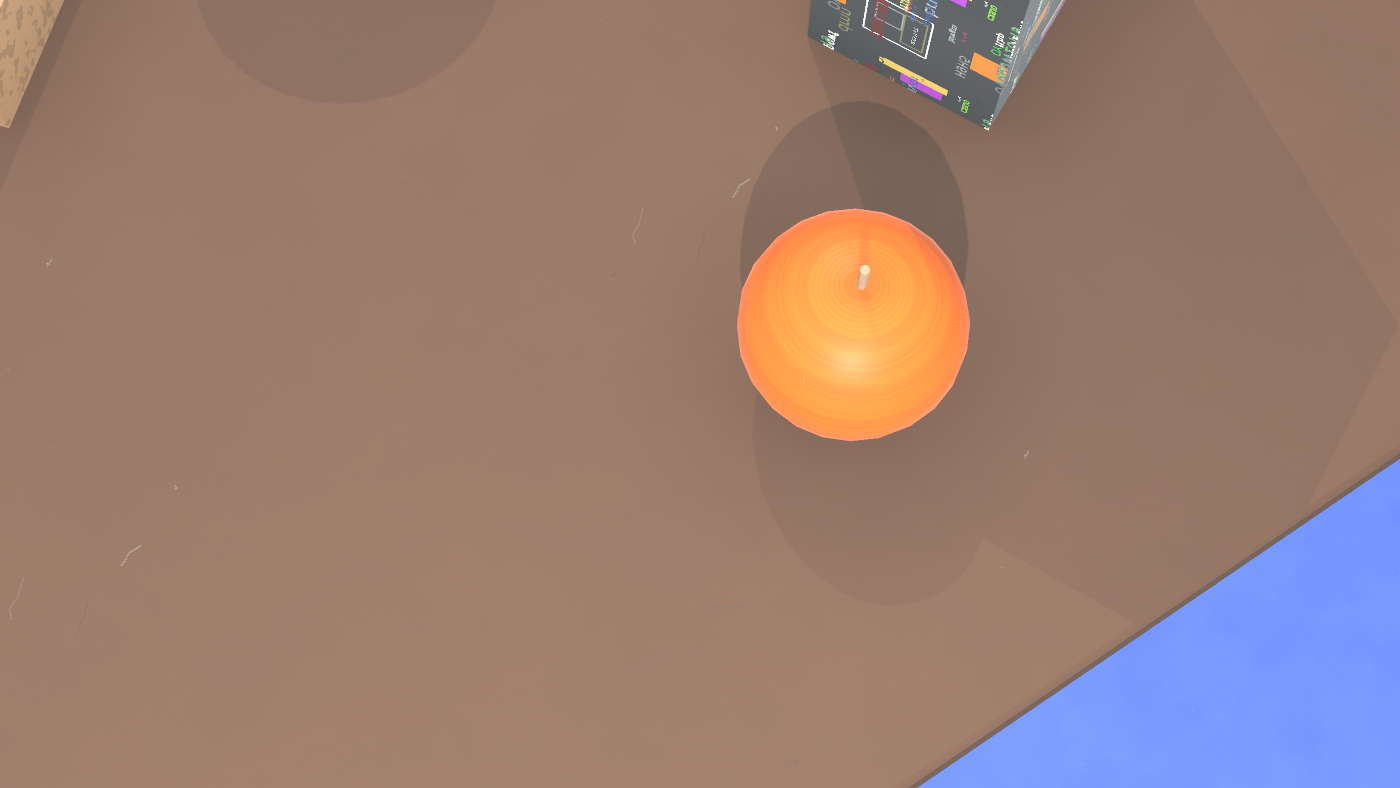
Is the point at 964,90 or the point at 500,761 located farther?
the point at 964,90

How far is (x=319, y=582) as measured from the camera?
533mm

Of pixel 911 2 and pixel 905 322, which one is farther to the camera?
pixel 911 2

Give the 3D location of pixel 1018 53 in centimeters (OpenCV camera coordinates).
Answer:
(8.7, -9.3, 54.5)

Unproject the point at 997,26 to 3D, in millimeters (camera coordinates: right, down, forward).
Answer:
(78, -97, 526)

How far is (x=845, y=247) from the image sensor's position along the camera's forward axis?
506mm

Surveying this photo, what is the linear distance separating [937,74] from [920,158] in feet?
0.082

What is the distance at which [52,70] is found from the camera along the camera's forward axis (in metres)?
0.582

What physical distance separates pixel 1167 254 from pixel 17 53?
0.331 meters

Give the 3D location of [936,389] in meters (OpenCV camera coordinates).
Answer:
(0.061, -0.001, 0.512)

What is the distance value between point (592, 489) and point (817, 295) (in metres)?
0.087

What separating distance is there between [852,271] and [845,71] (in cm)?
10.3

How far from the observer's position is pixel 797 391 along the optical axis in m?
0.508

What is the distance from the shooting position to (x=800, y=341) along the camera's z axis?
50.2 cm

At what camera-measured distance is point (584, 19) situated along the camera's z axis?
58.8 cm

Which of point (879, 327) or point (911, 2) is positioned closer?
point (879, 327)

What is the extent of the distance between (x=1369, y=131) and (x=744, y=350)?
0.202 m

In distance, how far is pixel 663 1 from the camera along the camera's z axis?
59.0cm

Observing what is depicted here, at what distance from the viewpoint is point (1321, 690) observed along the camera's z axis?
4.629ft

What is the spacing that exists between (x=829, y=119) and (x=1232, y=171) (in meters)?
0.117

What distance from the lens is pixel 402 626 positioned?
529 mm
